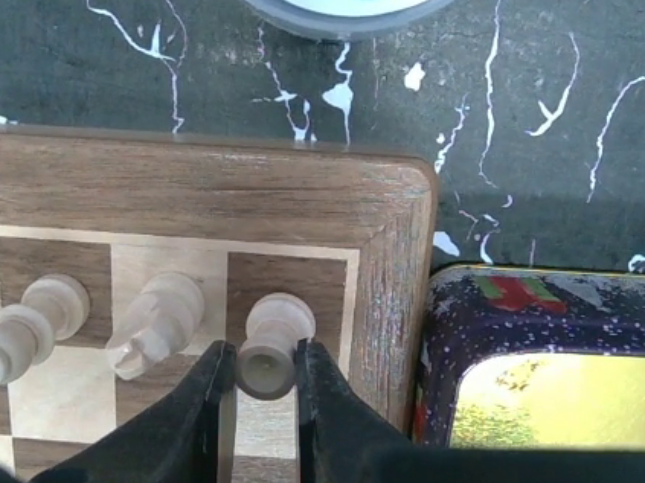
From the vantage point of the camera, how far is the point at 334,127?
0.187 metres

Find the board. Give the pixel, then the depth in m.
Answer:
(34, 180), 0.165 m

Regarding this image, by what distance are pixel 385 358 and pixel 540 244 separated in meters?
0.059

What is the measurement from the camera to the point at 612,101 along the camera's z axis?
0.608 feet

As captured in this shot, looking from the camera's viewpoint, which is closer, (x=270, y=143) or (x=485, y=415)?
(x=270, y=143)

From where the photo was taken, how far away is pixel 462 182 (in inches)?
7.51

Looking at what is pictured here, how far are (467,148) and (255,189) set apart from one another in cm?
6.3

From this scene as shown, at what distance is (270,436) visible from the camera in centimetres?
18.3

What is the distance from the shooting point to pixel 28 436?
184 millimetres

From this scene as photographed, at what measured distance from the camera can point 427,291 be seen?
0.620ft

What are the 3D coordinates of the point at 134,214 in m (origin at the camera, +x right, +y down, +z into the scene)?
(-0.048, -0.007, 0.167)

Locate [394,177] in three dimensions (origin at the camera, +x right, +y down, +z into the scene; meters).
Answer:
(0.017, -0.016, 0.165)

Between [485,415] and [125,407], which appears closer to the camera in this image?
[125,407]

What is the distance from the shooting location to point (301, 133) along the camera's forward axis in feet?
0.614

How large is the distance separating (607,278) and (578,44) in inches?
2.58

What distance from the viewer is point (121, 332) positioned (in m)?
0.147

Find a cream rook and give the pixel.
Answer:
(272,335)

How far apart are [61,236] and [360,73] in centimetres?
9.1
